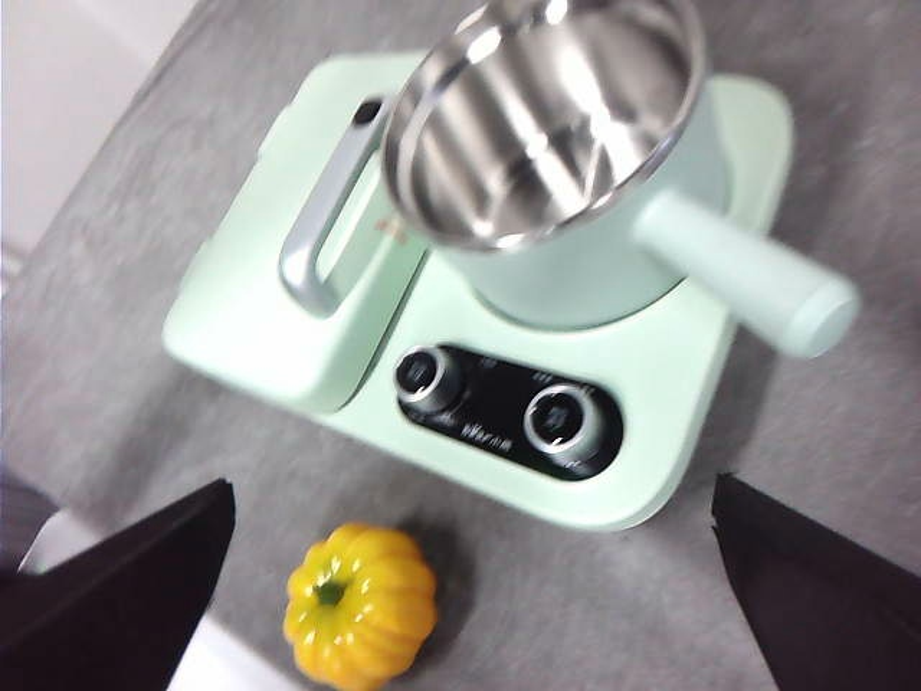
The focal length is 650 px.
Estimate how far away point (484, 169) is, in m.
0.360
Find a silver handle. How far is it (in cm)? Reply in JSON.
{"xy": [360, 143], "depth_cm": 36.7}
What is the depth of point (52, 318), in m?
0.700
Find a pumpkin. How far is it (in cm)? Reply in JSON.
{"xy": [360, 618], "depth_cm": 32.6}
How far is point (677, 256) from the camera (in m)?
0.261
